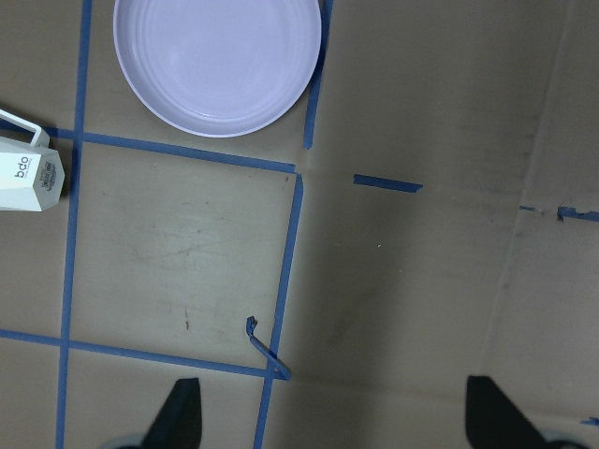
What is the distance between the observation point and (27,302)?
49.3 centimetres

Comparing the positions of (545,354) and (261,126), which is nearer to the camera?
(261,126)

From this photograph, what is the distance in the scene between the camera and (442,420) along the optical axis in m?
0.512

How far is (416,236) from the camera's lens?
47.3cm

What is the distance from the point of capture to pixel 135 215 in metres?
0.473

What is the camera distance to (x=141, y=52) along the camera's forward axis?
0.431 meters

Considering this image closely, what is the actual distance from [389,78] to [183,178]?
23.9 cm

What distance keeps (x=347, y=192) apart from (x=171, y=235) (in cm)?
19.8

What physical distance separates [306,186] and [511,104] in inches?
8.95

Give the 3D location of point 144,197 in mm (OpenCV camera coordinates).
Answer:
(-172, -28, 469)

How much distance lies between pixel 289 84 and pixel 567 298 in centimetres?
38.4

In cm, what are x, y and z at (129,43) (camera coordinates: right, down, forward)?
(-17.1, -17.7, 42.5)

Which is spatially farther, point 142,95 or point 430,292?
point 430,292

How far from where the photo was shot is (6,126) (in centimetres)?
45.6

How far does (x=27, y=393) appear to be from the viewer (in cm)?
51.5

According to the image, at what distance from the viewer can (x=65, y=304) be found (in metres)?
0.493

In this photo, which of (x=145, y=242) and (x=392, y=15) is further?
(x=145, y=242)
